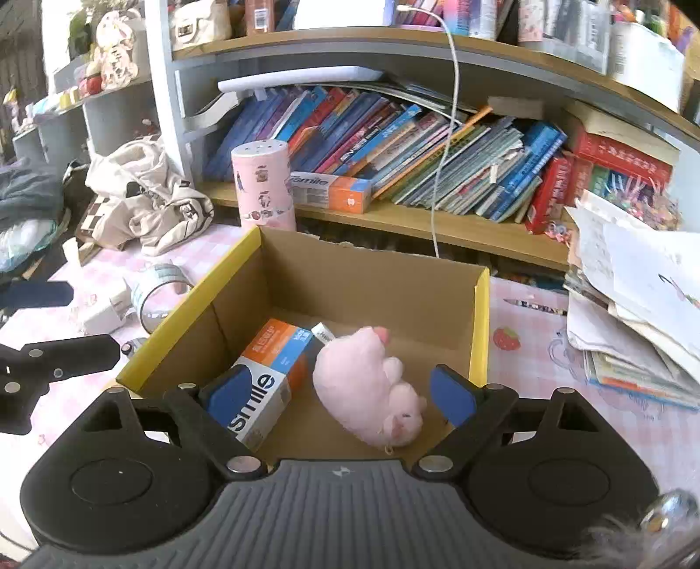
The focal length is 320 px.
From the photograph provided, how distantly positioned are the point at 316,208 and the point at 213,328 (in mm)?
302

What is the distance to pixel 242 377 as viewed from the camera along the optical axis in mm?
122

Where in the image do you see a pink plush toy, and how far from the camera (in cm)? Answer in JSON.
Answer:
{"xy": [368, 385], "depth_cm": 25.4}

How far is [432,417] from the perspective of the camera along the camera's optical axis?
28.6cm

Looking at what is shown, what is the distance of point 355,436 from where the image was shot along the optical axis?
11.12 inches

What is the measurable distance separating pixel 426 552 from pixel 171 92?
0.64 metres

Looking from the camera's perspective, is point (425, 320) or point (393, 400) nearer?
point (393, 400)

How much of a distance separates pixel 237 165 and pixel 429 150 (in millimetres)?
286

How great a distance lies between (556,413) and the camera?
0.07 m

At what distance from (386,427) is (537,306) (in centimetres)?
31.0

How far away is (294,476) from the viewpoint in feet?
0.17

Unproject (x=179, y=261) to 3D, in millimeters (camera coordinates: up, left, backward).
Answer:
(51, 265, -499)

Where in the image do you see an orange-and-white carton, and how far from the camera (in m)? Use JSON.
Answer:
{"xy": [267, 377], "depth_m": 0.287}

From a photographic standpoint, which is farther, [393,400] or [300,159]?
[300,159]

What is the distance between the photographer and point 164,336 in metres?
0.23

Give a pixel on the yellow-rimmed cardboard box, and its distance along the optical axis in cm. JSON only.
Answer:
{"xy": [481, 315], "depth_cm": 24.3}

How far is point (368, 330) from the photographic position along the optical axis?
0.898ft

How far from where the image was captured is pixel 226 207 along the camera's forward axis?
1.987ft

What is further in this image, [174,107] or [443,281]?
[174,107]

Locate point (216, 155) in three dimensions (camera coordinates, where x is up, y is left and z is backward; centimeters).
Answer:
(28.1, 25.1, -60.2)
